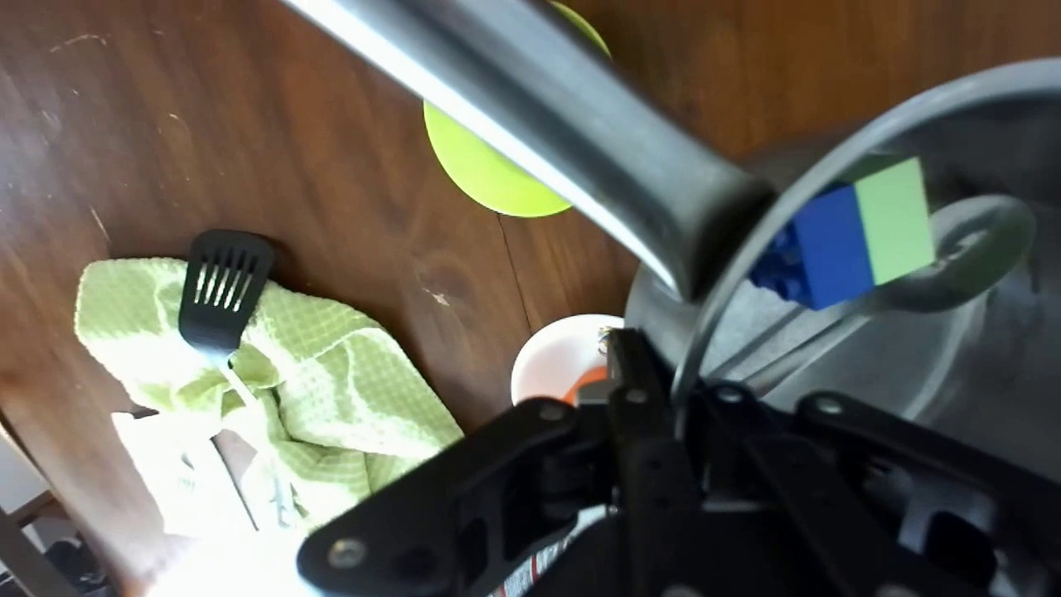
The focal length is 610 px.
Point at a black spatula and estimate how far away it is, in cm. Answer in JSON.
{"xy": [223, 291], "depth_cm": 50.0}
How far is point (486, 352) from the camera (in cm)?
48.0
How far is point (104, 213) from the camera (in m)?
0.559
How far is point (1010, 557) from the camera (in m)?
0.093
